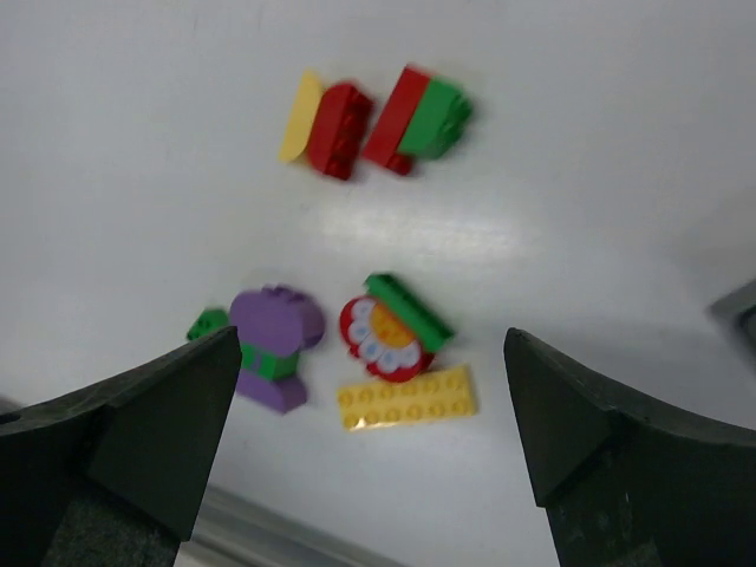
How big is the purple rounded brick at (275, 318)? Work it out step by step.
Real size: about 6.9 cm
Edges: (232, 302), (321, 336)
Apparent size = sqrt((321 - 232)^2 + (336 - 302)^2) = 95 px
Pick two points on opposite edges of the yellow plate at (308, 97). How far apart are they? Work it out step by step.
Real size: about 5.8 cm
Edges: (288, 160), (315, 76)
Apparent size = sqrt((315 - 288)^2 + (160 - 76)^2) = 88 px
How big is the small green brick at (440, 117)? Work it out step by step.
Real size: about 4.5 cm
Edges: (421, 158), (455, 86)
Apparent size = sqrt((455 - 421)^2 + (158 - 86)^2) = 80 px
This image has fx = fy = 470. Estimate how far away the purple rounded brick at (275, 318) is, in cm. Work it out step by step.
Depth = focal length * real size / apparent size = 470 * 6.9 / 95 = 34.1 cm
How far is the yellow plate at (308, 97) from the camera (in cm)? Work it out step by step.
Depth = focal length * real size / apparent size = 470 * 5.8 / 88 = 31.0 cm
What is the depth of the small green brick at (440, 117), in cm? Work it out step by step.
Depth = focal length * real size / apparent size = 470 * 4.5 / 80 = 26.4 cm
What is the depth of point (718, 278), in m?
0.252
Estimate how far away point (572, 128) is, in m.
0.277
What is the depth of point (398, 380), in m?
0.291
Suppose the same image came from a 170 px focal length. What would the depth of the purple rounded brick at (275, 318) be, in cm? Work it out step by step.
Depth = focal length * real size / apparent size = 170 * 6.9 / 95 = 12.3 cm
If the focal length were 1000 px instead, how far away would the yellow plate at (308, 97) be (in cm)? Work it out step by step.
Depth = focal length * real size / apparent size = 1000 * 5.8 / 88 = 65.9 cm
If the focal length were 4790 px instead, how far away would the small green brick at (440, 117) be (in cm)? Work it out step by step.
Depth = focal length * real size / apparent size = 4790 * 4.5 / 80 = 269.4 cm
